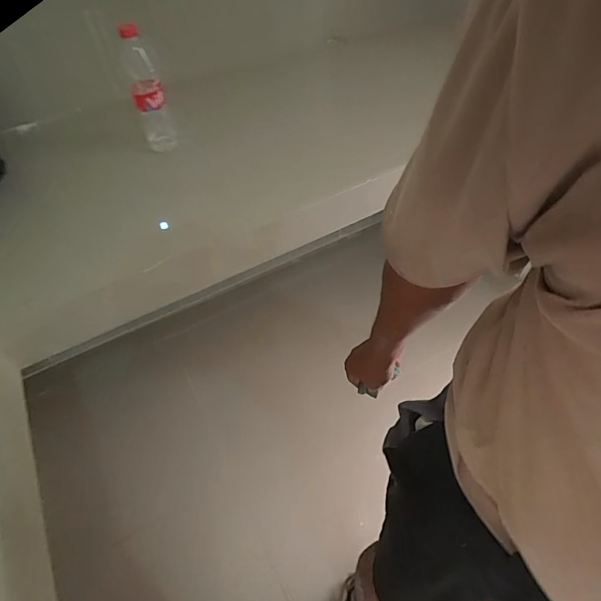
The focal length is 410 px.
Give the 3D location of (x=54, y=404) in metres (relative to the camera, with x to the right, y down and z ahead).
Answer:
(-0.626, 0.266, 1.035)

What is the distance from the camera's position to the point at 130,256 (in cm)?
93.2

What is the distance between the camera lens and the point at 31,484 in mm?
529

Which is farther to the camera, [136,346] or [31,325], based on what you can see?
[136,346]

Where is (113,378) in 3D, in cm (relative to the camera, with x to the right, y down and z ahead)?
(-50.8, 21.2, 110.6)

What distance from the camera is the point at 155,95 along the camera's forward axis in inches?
29.88

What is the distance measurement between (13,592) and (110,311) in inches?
24.37

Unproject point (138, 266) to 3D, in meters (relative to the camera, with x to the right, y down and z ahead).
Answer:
(-0.378, -0.078, 0.949)

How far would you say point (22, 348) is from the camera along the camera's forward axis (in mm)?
907

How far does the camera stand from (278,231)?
2.751 feet

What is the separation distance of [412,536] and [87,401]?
896mm

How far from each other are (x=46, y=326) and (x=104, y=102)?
565 millimetres

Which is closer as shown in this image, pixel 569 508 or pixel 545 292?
pixel 545 292

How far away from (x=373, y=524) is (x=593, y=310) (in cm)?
116.8

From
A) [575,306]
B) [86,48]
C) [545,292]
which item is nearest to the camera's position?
[575,306]

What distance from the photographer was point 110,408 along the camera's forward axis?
1.10 meters

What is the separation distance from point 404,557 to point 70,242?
2.813ft

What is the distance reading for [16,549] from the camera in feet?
1.56

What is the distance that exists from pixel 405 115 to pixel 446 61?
0.11 meters

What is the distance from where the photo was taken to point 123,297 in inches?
38.29

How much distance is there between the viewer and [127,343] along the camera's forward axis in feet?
3.69

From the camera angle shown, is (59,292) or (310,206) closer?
(310,206)

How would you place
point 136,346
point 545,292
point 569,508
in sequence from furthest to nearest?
1. point 136,346
2. point 569,508
3. point 545,292
